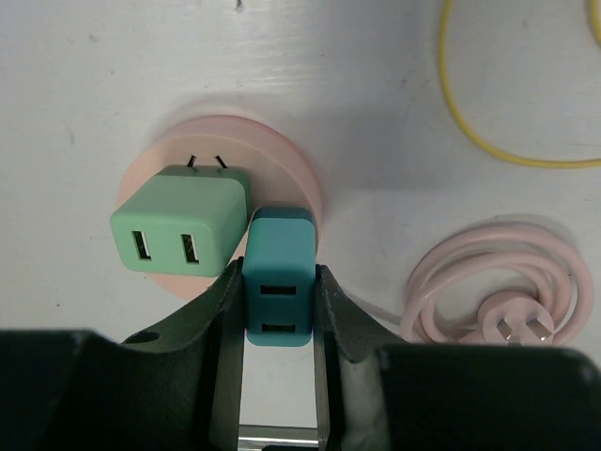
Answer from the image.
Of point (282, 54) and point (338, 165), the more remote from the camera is point (338, 165).
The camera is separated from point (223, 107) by 0.176 metres.
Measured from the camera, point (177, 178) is 0.145 metres away.
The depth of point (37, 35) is 0.166 metres.
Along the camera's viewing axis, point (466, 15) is 0.148 metres out.
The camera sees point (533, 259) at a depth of 0.200 metres.
